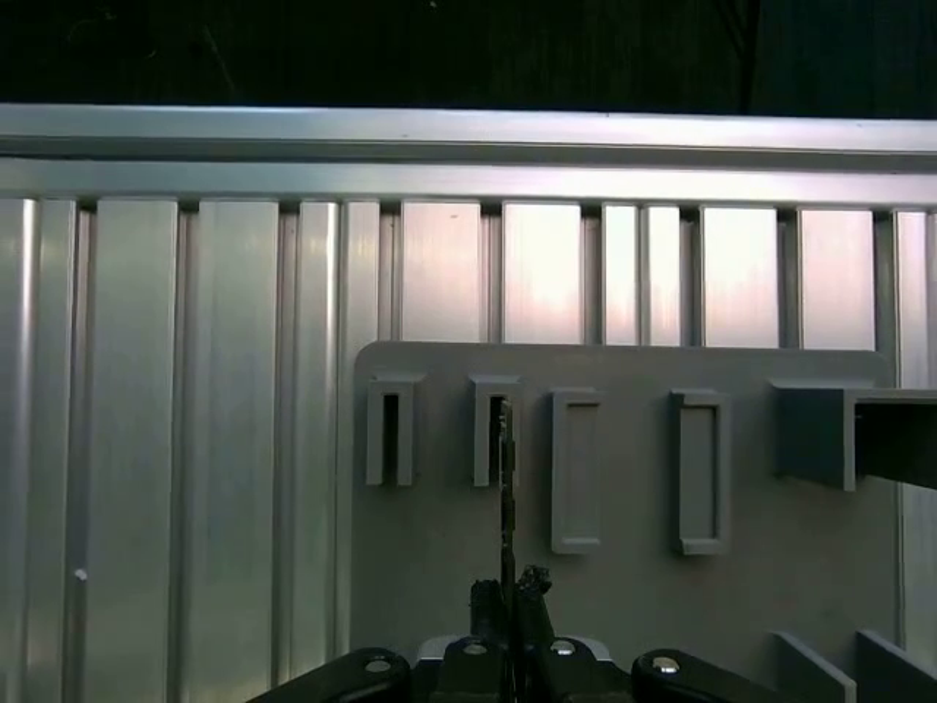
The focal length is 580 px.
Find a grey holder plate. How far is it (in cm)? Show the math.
Pixel: (668, 523)
Edges: (354, 508), (897, 519)
Span in pixels = sqrt((897 - 354)**2 + (519 - 508)**2) = 543 px
Physical span ~ 21.0 cm
Depth = focal length * physical span / span in pixels = 580 * 21.0 / 543 = 22.4 cm
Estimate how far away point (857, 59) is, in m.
1.09
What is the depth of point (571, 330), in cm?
22.6
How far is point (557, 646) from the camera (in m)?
0.13
